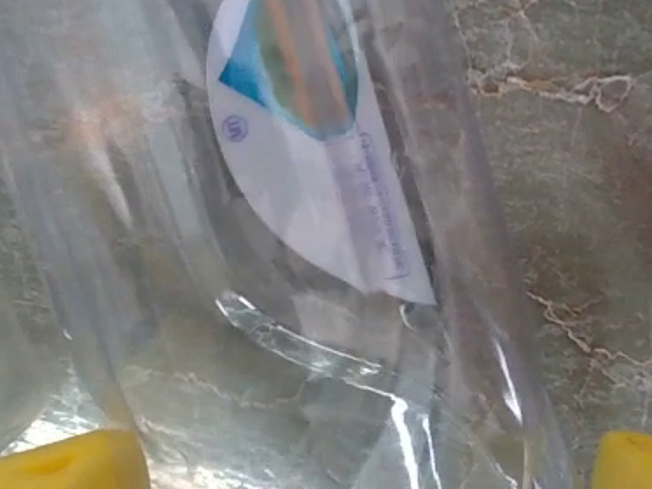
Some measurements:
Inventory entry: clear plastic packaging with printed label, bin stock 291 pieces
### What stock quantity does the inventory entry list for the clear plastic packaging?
291 pieces

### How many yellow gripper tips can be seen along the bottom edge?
There are two yellow gripper tips.

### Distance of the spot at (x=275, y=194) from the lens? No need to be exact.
about 12 centimetres

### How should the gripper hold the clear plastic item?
Gently, so it isn't crushed.

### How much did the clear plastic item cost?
Can't tell from the photo.

